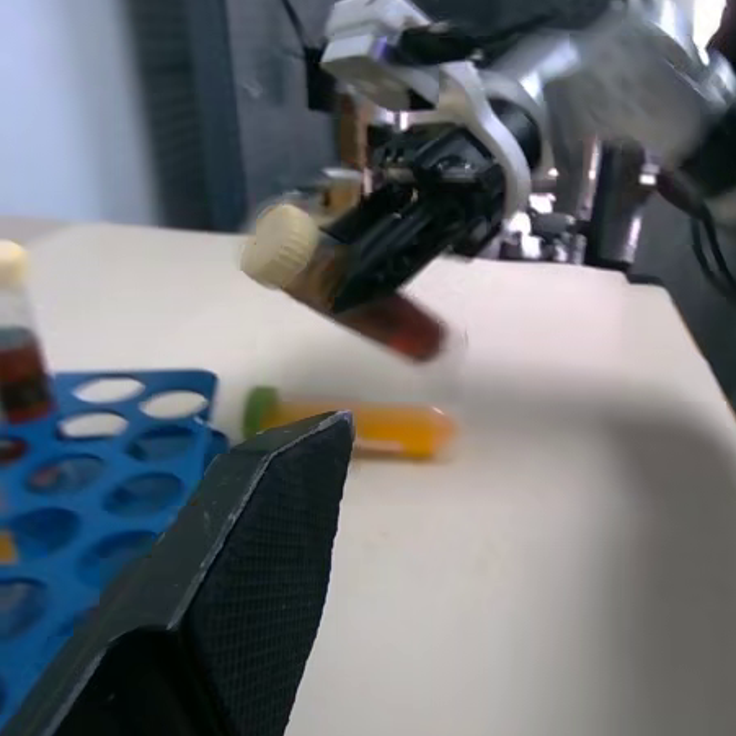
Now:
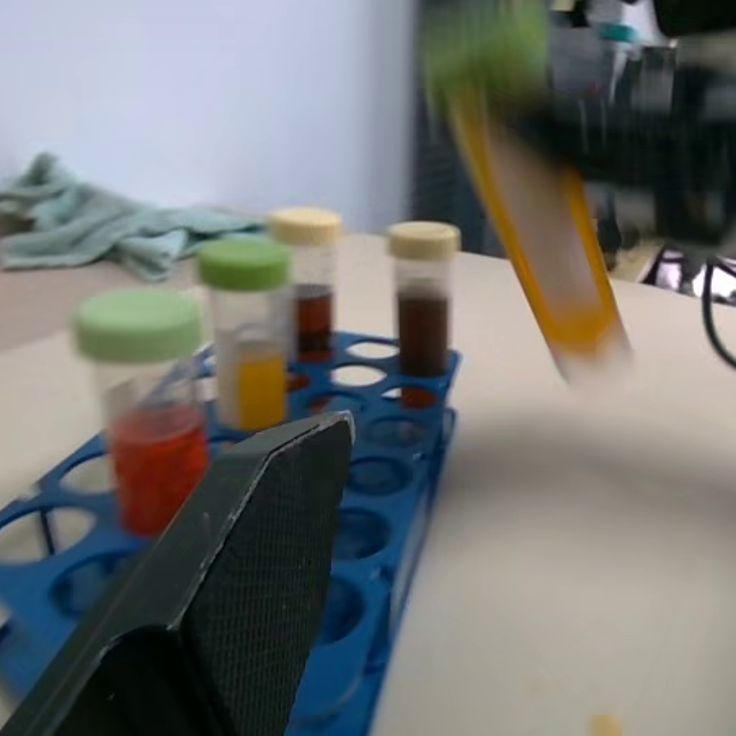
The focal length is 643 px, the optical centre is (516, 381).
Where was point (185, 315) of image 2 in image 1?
out of view
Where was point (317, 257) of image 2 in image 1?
[9, 299]
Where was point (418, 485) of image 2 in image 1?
hidden
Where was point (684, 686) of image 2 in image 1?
[489, 689]
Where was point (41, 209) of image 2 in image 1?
out of view
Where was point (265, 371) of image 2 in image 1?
out of view
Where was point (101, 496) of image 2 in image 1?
out of view
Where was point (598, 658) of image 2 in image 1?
[403, 684]
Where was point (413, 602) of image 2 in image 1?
hidden
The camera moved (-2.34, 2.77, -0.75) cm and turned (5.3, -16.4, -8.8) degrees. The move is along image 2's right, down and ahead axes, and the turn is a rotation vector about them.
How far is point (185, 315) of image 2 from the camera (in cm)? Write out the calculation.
Same point in image 1: out of view, so can't triangulate
Estimated depth ≈ 18.6 cm
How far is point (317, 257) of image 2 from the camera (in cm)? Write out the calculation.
Same point in image 1: (9, 299)
Lens distortion: too large to triangulate
Estimated depth ≈ 31.1 cm
